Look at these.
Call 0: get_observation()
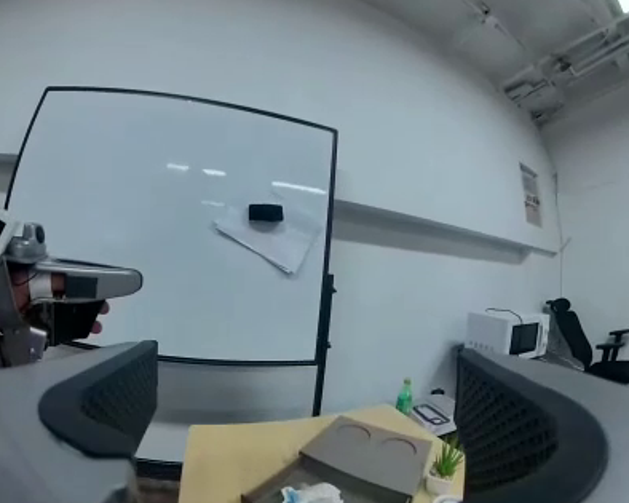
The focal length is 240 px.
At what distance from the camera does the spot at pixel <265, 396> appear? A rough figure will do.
~108 cm
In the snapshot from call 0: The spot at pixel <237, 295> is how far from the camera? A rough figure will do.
~76 cm
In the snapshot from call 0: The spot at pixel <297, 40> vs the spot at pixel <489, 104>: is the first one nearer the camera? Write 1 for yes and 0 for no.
1
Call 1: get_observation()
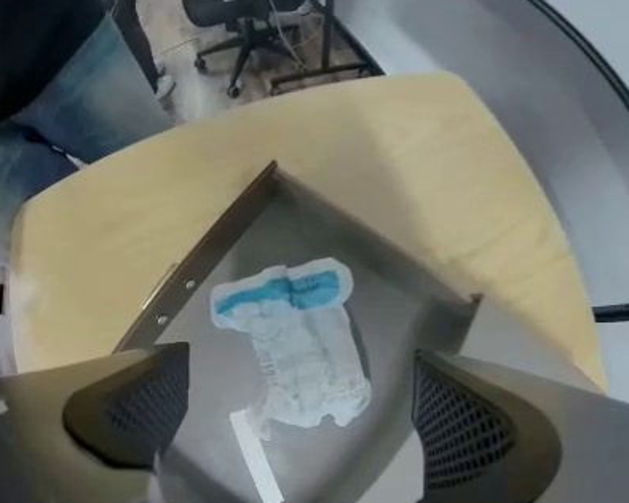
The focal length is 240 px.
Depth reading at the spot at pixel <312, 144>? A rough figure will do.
~22 cm
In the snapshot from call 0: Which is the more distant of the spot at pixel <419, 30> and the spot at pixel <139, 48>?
The spot at pixel <419, 30>
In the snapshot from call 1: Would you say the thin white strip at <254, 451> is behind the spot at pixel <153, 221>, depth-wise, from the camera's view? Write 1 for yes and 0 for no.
0
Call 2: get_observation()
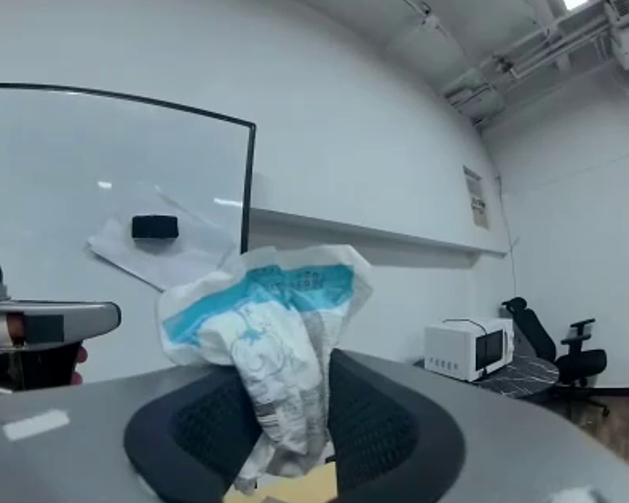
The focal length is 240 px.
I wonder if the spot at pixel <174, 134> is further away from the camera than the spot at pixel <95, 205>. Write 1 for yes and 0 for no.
1
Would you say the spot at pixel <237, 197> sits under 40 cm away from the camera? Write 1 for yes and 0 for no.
0
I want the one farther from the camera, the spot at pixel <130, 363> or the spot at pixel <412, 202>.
The spot at pixel <412, 202>
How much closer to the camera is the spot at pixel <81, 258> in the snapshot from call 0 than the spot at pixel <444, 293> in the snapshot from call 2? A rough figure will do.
115 cm
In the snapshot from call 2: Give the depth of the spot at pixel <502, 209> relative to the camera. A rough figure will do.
~244 cm
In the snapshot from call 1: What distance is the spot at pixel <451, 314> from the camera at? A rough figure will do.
~18 cm
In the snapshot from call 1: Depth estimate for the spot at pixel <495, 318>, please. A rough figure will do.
~14 cm
